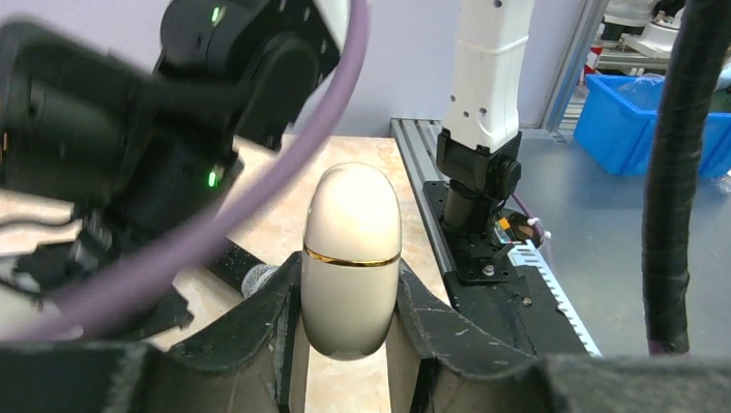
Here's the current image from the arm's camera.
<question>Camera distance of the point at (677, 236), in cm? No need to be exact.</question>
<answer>9 cm.</answer>
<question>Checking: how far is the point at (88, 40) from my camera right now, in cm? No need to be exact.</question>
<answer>69 cm.</answer>
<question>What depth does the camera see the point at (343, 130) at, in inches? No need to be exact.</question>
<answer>33 in.</answer>
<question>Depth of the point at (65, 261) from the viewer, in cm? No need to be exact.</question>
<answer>24 cm.</answer>
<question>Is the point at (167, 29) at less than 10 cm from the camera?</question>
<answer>No.</answer>
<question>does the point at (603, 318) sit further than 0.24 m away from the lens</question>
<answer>Yes.</answer>
